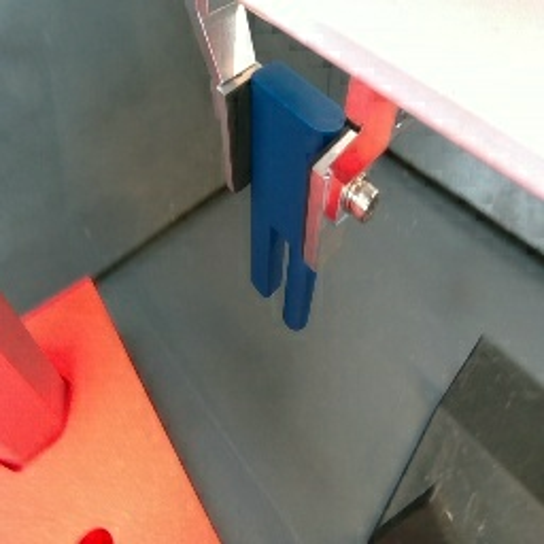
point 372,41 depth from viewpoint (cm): 6.7
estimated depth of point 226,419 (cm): 19.8
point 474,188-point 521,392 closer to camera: point 521,392
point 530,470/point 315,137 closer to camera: point 315,137
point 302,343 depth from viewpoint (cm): 22.5
